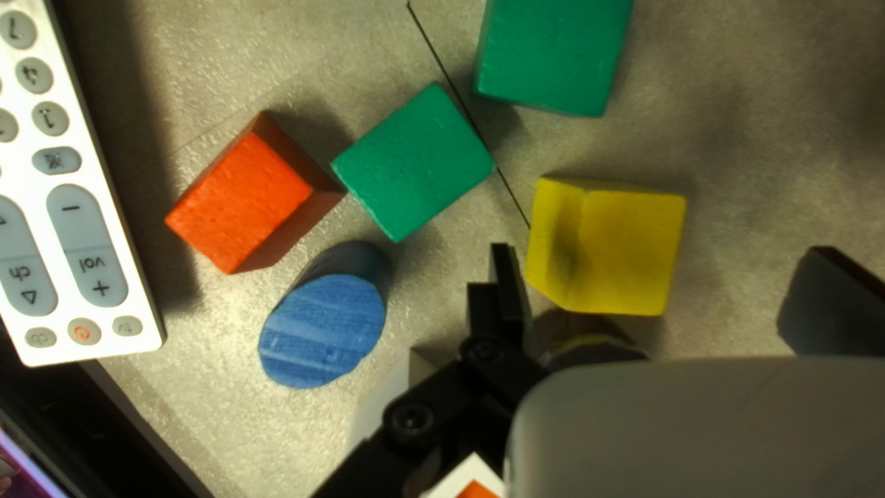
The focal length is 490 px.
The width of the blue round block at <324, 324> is 4.2 cm.
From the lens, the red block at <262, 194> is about 15.2 cm away.
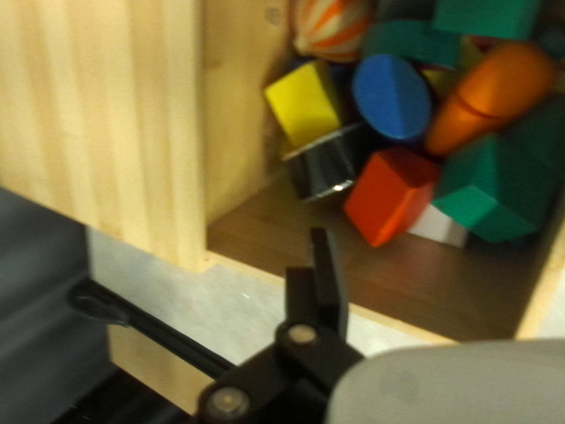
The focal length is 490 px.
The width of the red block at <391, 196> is 3.7 cm.
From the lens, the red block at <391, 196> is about 24.6 cm away.
